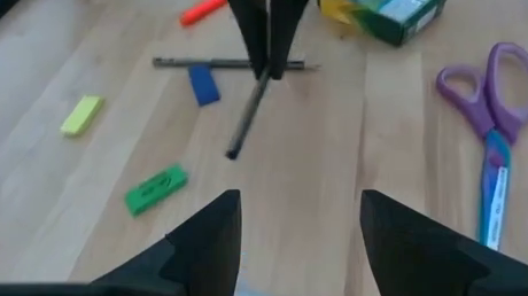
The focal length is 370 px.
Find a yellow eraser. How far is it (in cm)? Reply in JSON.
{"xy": [78, 121], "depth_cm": 34.2}
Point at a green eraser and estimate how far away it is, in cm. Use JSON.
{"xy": [168, 181], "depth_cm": 28.5}
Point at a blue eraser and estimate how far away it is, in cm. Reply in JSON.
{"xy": [201, 76], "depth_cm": 35.4}
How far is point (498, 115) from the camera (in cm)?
27.0
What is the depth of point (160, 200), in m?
0.28
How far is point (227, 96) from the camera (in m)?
0.34
